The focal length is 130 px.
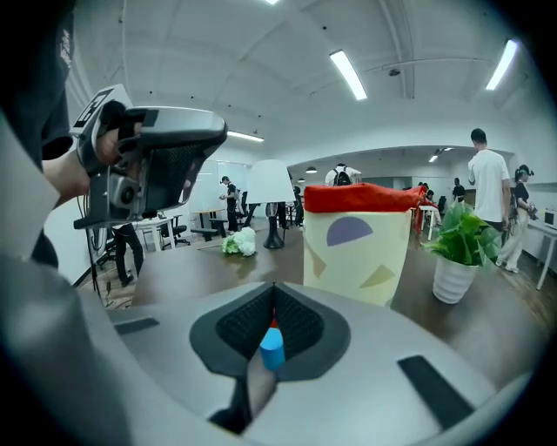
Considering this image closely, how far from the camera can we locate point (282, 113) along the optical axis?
3.508m

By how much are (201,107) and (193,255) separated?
4304 mm

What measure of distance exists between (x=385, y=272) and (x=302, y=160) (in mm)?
4729

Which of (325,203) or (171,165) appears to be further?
(325,203)

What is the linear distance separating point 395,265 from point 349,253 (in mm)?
68

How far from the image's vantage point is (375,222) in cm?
12.4

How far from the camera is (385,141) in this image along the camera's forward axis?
2.432 meters

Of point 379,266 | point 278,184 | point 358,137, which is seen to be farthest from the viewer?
point 358,137

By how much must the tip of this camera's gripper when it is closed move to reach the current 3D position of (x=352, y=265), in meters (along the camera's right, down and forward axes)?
(0.099, 0.003, 0.034)

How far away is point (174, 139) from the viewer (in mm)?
86

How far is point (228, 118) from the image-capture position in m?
3.515

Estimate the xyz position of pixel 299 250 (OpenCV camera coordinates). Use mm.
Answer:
(94, 129, 525)

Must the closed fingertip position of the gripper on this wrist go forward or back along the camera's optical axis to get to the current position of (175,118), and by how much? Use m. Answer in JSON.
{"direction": "back", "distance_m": 0.029}

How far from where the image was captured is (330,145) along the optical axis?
137.60 inches

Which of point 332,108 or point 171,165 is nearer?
point 171,165

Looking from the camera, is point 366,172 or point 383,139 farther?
point 366,172

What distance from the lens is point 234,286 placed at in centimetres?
30.2

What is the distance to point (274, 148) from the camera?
4.974m

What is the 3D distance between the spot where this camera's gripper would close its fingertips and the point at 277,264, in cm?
32.5

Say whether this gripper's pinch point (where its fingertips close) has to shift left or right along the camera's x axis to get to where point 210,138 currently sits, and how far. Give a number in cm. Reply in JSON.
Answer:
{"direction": "left", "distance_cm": 5.5}

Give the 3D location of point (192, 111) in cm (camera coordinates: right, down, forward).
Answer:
(-7.4, -9.5, 8.4)

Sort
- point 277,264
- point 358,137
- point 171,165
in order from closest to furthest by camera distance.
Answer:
point 171,165
point 277,264
point 358,137

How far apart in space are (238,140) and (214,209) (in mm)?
2873

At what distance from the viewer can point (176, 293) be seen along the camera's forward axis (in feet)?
0.816

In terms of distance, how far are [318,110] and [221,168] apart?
3.776 m

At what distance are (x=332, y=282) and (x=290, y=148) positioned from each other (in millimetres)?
5105

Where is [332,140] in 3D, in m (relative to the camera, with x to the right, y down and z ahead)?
(1.636, -2.335, 3.396)
